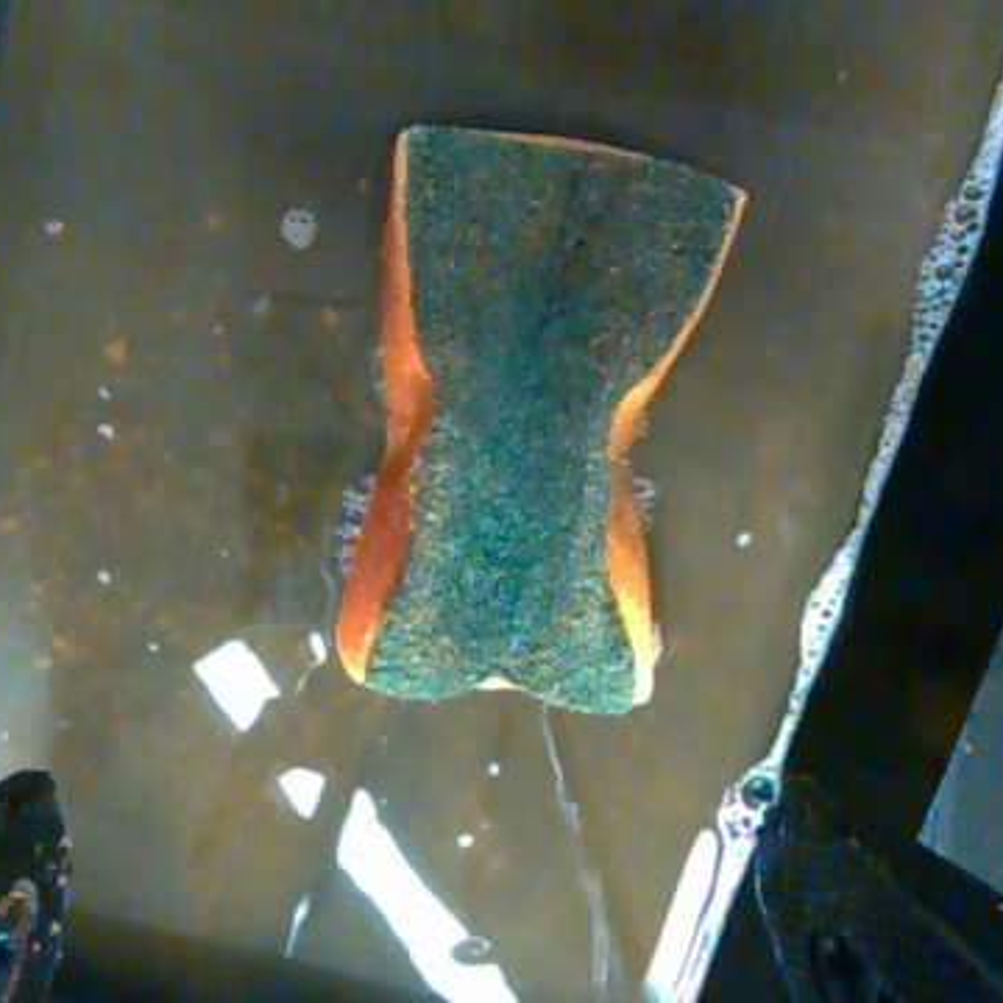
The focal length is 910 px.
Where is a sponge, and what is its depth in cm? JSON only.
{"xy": [555, 235], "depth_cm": 13.2}
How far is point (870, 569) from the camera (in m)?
0.165
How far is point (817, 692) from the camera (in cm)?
17.1
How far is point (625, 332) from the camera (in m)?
0.134
